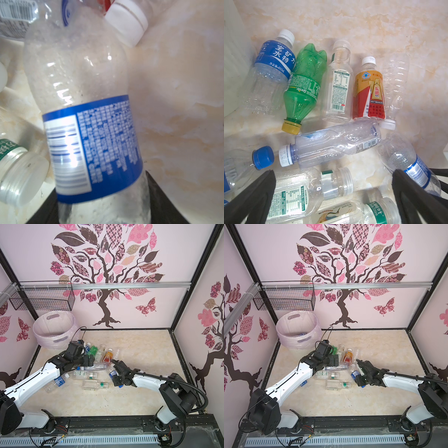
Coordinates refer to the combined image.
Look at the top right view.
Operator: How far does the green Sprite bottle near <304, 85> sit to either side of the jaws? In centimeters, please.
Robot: left by 4.5
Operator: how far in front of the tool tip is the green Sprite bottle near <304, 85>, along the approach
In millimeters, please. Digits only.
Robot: 145
